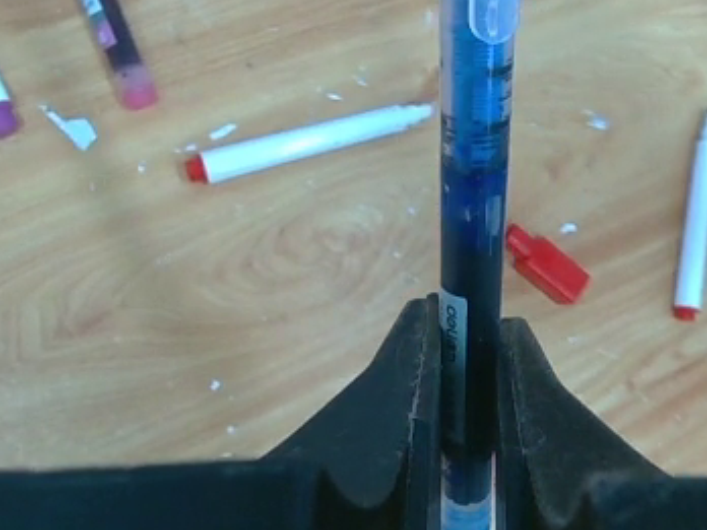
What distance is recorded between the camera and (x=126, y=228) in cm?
24.9

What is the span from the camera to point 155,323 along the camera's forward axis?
9.82 inches

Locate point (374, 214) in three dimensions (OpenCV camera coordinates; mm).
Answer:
(8, -17, 267)

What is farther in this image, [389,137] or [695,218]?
[695,218]

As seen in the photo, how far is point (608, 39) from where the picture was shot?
29.2 centimetres

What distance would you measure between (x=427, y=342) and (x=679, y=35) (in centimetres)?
23.7

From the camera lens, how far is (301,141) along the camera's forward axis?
0.838ft

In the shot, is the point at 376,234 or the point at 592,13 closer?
the point at 376,234

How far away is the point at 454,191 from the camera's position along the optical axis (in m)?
0.110

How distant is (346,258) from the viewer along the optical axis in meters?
0.264

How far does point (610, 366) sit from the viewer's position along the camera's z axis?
285 mm

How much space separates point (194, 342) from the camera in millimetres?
252

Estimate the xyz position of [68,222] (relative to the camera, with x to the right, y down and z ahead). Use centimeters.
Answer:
(-8.2, -1.3, 24.5)

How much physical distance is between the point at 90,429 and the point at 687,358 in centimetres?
21.0

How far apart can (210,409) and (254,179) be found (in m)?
0.072

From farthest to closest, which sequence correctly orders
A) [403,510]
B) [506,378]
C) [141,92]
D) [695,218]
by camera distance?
[695,218], [141,92], [506,378], [403,510]

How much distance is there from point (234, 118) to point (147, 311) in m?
0.065

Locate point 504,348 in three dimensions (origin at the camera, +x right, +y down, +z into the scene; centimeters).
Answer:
(2.3, 1.3, 12.1)

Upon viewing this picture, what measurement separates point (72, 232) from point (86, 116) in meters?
0.035

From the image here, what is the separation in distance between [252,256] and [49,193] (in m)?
0.060

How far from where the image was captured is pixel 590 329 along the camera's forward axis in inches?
11.17

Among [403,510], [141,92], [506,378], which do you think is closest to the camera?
[403,510]

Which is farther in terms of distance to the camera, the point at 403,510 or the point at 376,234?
the point at 376,234
